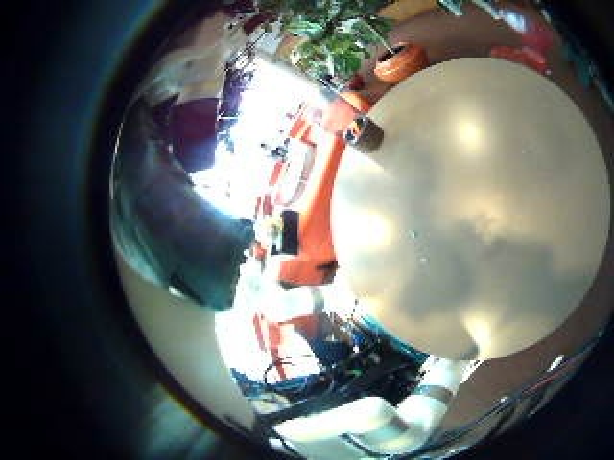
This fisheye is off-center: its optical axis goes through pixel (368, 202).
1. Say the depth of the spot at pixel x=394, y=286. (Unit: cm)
32.5
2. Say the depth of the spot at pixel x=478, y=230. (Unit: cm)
23.5
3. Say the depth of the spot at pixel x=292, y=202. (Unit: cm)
222.3
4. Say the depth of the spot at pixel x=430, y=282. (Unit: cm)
27.1
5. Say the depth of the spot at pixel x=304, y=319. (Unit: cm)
140.8
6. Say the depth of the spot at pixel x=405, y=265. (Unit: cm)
32.1
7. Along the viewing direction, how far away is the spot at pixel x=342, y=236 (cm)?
50.3
